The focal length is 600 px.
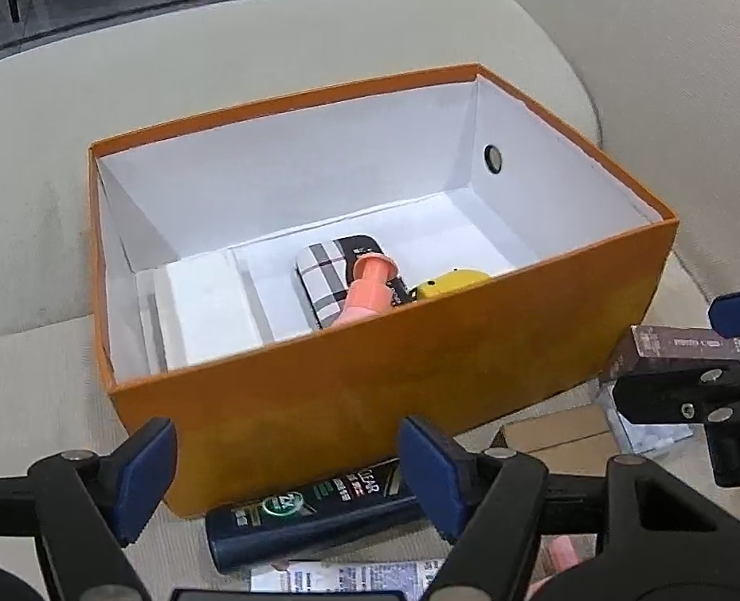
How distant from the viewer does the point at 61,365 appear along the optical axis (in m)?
0.343

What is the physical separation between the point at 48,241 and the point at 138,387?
0.807ft

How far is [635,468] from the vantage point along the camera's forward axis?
9.1cm

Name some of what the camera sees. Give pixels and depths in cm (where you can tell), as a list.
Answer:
- white box (206, 305): 34.3 cm
- sofa backrest (724, 18): 38.9 cm
- dark bottle (318, 512): 25.5 cm
- plaid case (326, 281): 37.1 cm
- yellow tape measure (453, 282)
- pink bottle (366, 297)

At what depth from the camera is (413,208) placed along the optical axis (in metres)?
0.459

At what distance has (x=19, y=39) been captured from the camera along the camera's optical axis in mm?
1570

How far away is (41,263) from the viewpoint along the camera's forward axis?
15.03 inches

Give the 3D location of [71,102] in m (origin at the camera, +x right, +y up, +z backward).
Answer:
(-0.244, 0.166, -0.430)

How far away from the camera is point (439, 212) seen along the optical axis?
457mm

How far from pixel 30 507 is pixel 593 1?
0.612 meters

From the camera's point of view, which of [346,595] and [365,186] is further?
[365,186]

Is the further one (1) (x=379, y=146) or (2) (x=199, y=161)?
(1) (x=379, y=146)

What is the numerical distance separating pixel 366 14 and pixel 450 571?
552mm

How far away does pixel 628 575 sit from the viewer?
0.063 m

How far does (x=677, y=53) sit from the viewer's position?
43.6 centimetres

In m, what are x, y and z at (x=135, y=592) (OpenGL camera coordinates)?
(-0.026, -0.034, -0.059)

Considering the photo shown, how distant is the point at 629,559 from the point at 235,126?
353 millimetres

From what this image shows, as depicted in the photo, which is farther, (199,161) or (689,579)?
(199,161)
